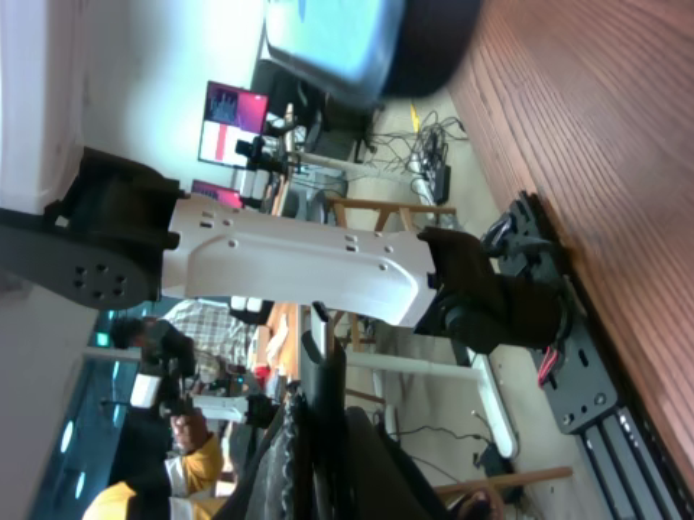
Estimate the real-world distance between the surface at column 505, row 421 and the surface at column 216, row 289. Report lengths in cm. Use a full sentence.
The distance from the surface at column 505, row 421 to the surface at column 216, row 289 is 186.0 centimetres.
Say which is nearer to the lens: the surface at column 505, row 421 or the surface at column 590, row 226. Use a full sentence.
Between the surface at column 590, row 226 and the surface at column 505, row 421, the nearer to the camera turns out to be the surface at column 590, row 226.
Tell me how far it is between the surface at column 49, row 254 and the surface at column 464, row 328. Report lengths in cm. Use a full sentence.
The surface at column 464, row 328 lies at a distance from the surface at column 49, row 254 of about 29.6 centimetres.
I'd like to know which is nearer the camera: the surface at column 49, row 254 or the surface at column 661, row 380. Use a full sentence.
Between the surface at column 49, row 254 and the surface at column 661, row 380, the one closer to the camera is the surface at column 49, row 254.
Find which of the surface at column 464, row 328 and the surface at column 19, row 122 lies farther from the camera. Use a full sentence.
From the camera's viewpoint, the farther of the surface at column 464, row 328 and the surface at column 19, row 122 is the surface at column 464, row 328.
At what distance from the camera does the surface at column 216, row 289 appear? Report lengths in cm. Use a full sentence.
The distance between the camera and the surface at column 216, row 289 comes out to 33.3 centimetres.
